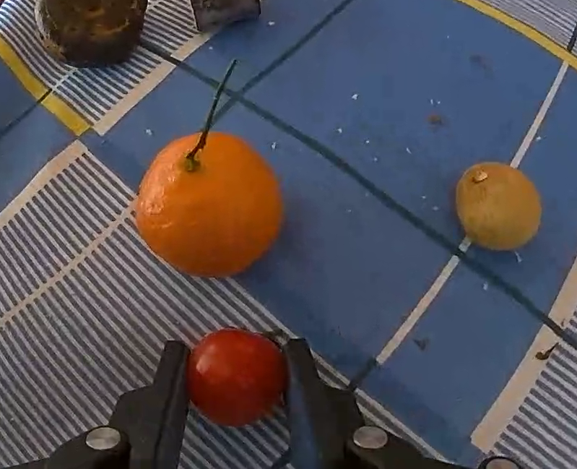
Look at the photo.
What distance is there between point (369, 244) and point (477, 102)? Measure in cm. roughly 7.4 cm
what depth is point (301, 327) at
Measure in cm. 12.9 cm.
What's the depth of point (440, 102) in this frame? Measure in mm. It's about 156 mm away.
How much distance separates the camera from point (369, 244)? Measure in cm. Point (369, 244) sits about 13.7 cm away.
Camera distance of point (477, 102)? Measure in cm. 15.4 cm or so.
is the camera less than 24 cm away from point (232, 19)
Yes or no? yes
